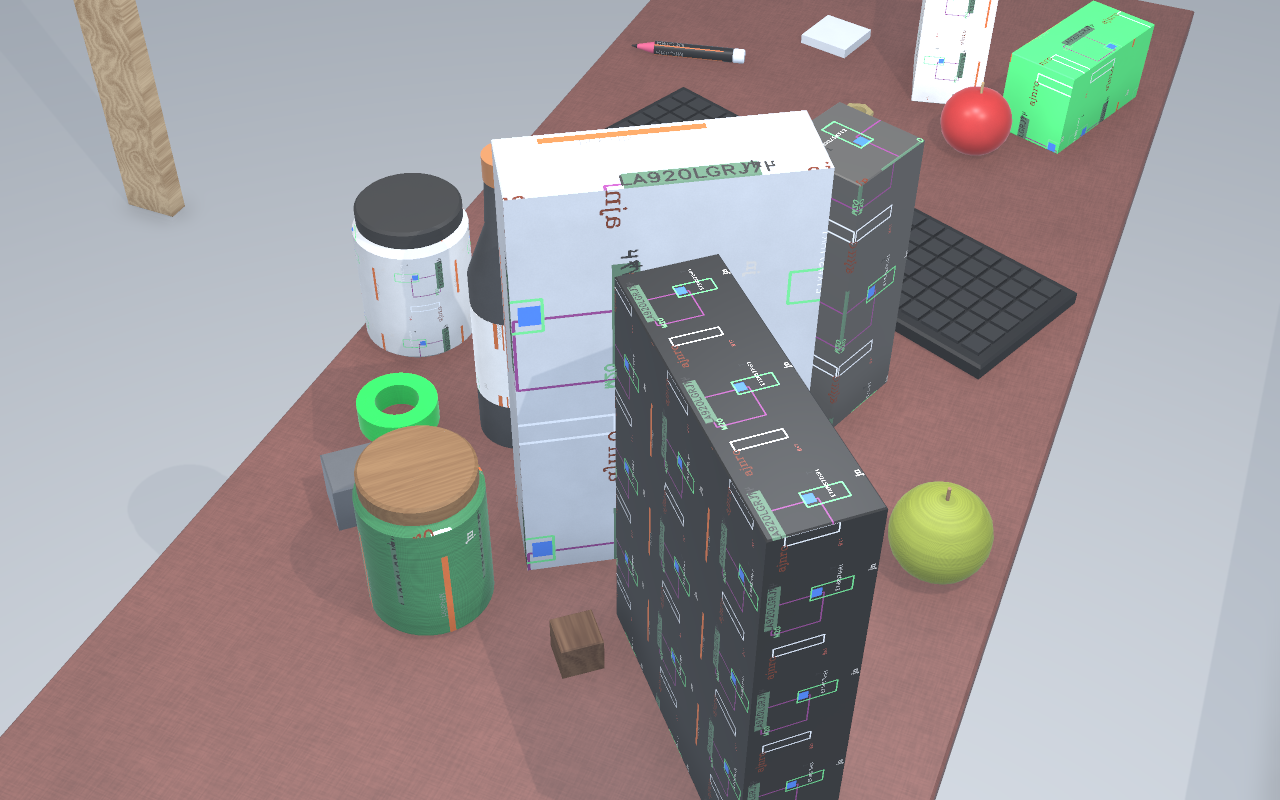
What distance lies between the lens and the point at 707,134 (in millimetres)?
847

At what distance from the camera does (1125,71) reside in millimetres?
1392

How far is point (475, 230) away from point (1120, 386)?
1.179 metres

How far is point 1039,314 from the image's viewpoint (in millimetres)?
1180

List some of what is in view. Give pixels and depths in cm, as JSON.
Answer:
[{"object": "cube", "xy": [577, 644], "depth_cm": 92.4}, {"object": "tile", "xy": [836, 36], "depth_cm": 150.4}]

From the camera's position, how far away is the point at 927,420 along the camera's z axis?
111.1 cm

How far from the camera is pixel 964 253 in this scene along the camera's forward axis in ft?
4.050

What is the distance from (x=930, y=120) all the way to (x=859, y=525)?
0.823m

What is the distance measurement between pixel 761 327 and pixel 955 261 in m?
0.510

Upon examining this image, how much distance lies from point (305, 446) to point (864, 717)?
0.442 meters

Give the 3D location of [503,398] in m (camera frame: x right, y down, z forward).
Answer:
(-0.095, -0.001, 1.055)

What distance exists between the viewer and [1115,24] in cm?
138.7

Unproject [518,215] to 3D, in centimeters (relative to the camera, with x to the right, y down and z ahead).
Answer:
(-6.5, -9.8, 80.8)

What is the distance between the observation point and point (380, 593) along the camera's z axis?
3.093 feet

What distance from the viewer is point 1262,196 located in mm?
2465

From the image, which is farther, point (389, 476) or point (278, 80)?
point (278, 80)

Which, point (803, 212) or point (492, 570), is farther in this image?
point (492, 570)

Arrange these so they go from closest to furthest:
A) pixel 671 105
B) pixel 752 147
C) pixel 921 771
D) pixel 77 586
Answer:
pixel 752 147
pixel 921 771
pixel 671 105
pixel 77 586
